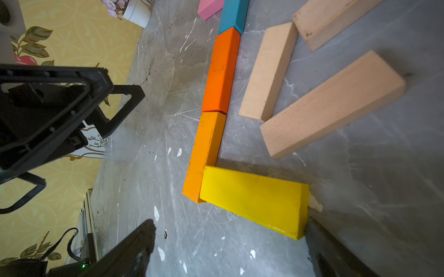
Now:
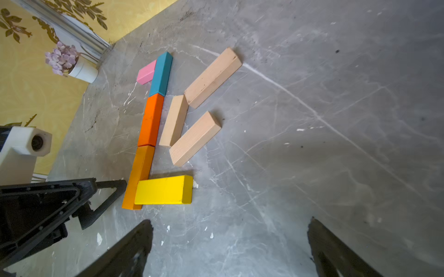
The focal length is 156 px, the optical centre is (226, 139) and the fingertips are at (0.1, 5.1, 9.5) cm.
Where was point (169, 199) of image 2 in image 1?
[261, 218]
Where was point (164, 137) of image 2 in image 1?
[248, 102]
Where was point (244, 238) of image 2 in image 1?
out of view
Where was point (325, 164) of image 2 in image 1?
out of view
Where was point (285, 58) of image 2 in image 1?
out of view
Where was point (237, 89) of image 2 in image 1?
out of view
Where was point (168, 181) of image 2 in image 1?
[262, 182]
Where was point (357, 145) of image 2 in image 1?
out of view
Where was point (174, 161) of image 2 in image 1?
[273, 147]
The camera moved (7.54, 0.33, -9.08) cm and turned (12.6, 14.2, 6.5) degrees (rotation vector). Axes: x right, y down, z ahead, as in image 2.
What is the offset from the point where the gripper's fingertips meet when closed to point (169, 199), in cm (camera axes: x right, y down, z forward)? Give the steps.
Match in image 1: (261, 218)
Lens distortion: small
With the camera's turn undone = (261, 218) rotated by (-12.6, -14.2, -6.5) degrees = (236, 260)
Parallax in x = 236 - 169 = 67 px
Pixels from centre = 236 - 226 = 10 px
Depth = (focal length * move right - pixels from centre * move ahead) / parallax = (156 * 7.54 - 10 * (-9.08)) / 67 = (1176.24 - (-90.8)) / 67 = 1267.04 / 67 = 18.9 cm
Right of the camera ≈ -7.0 cm
Down from the camera ≈ 6.8 cm
From the fingertips = (right, down, depth) - fingertips = (-7.0, 6.8, 18.9) - (0.1, 5.1, 9.5) = (-7.1, 1.7, 9.4) cm
Between the fingers? no
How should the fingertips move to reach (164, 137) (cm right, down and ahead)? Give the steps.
Match in image 1: (248, 102)
Lens distortion: small
With the camera's turn undone = (248, 102) rotated by (-12.6, -14.2, -6.5) degrees = (207, 137)
Parallax in x = 207 - 164 = 43 px
Pixels from centre = 207 - 226 = -19 px
Depth = (focal length * move right - pixels from centre * move ahead) / parallax = (156 * 7.54 - (-19) * (-9.08)) / 43 = (1176.24 - 172.52) / 43 = 1003.72 / 43 = 23.3 cm
Right of the camera = (x - centre x) * depth / focal length = (164 - 226) * 23.3 / 156 = -9.3 cm
Down from the camera = (y - centre y) * depth / focal length = (137 - 139) * 23.3 / 156 = -0.3 cm
From the fingertips = (right, down, depth) - fingertips = (-9.3, -0.3, 23.3) - (0.1, 5.1, 9.5) = (-9.4, -5.4, 13.8) cm
Between the fingers? no
